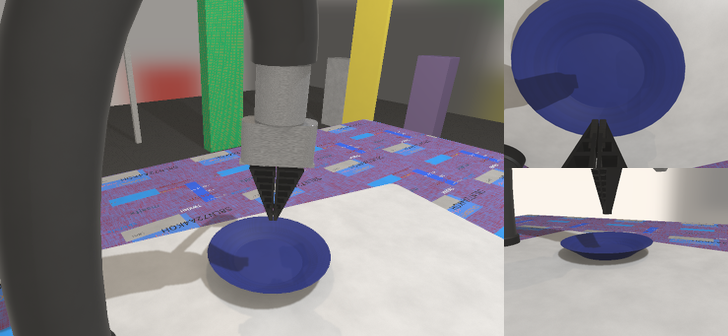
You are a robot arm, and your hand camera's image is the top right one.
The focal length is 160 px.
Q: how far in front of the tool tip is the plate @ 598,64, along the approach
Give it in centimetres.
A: 7.6 cm along the approach axis.
